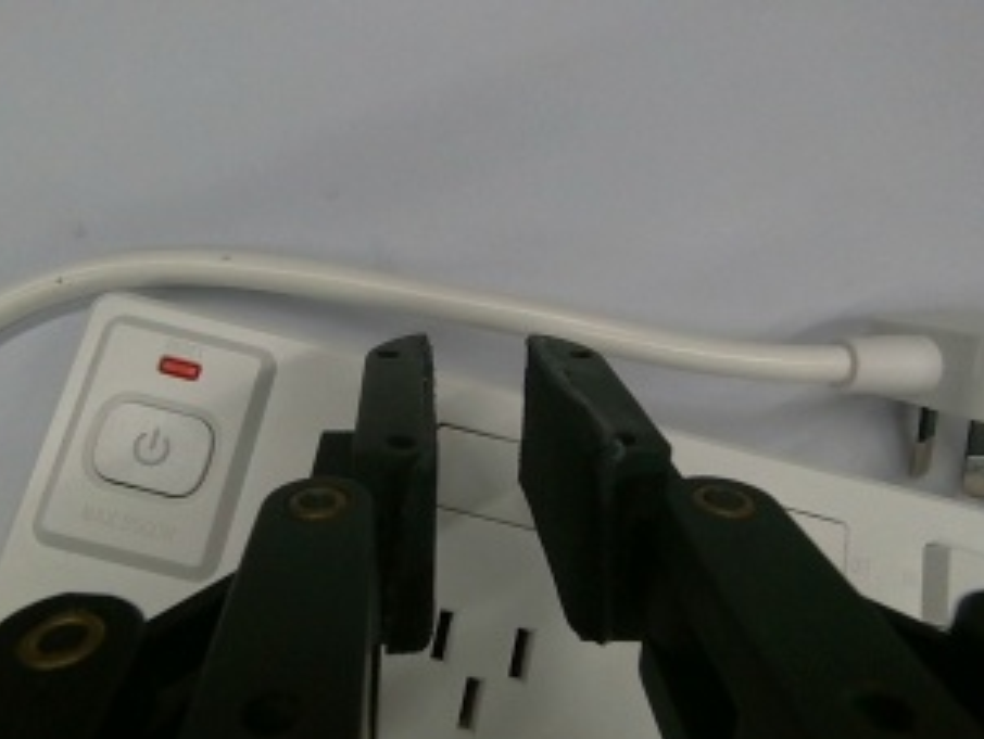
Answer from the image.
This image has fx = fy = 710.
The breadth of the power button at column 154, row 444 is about 18 mm.
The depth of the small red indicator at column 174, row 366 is 116 mm.
